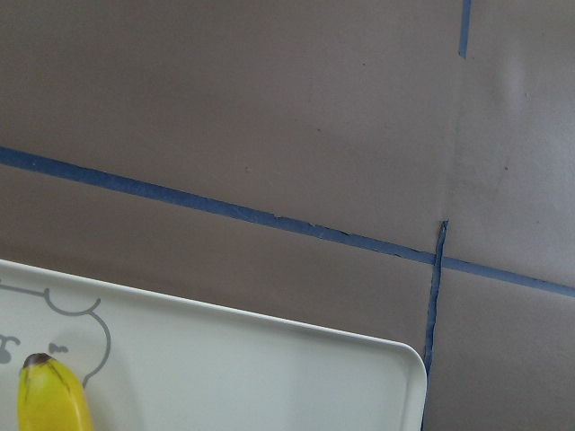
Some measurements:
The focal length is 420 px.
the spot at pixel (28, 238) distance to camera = 24.9 cm.
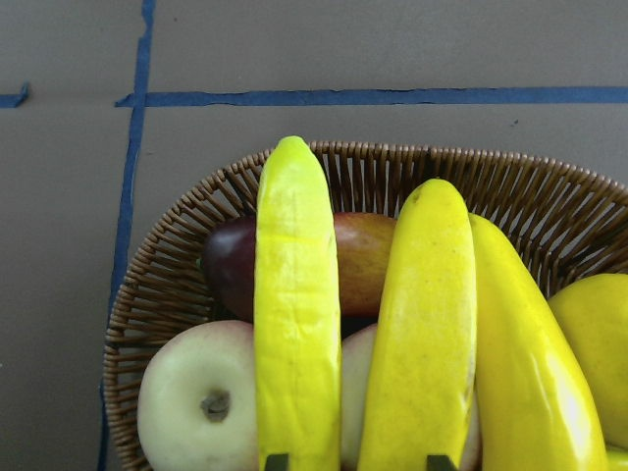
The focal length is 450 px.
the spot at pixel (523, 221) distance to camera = 24.7 cm.
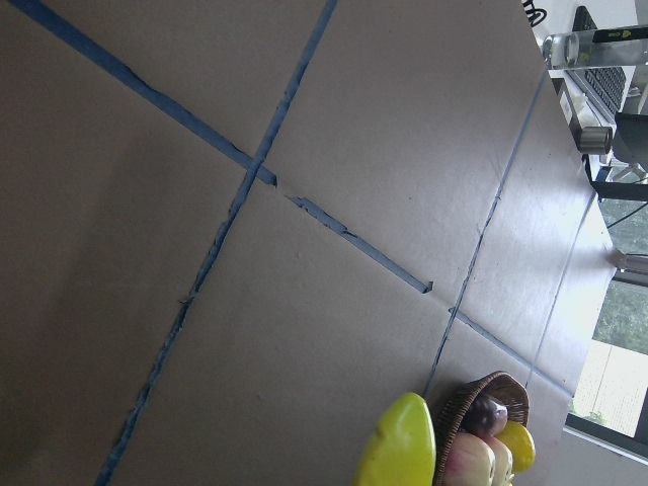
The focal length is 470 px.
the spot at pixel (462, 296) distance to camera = 64.4 cm.
